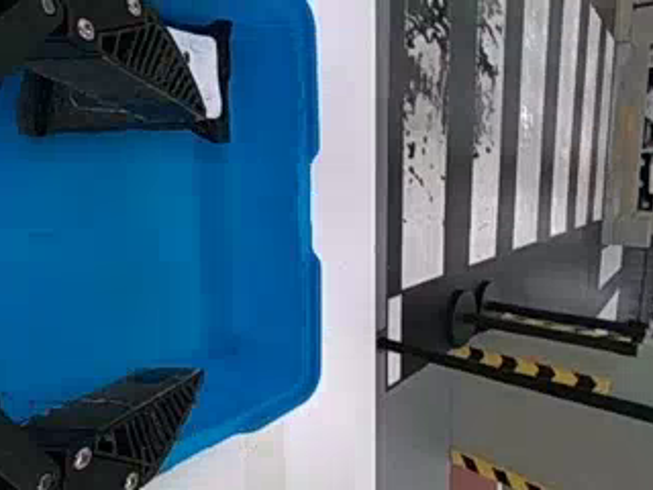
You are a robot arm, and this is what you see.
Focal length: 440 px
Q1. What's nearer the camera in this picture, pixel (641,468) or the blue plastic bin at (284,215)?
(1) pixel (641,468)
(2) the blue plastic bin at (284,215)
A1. 2

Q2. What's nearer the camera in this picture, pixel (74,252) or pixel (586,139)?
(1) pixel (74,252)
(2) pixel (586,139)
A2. 1

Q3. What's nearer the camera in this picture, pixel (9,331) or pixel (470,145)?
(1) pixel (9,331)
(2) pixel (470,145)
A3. 1

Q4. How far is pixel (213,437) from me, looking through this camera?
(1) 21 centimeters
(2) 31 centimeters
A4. 2

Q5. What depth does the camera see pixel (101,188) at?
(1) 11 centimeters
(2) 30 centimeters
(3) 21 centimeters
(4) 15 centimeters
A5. 2

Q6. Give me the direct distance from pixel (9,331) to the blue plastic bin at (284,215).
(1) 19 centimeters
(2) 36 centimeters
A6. 1

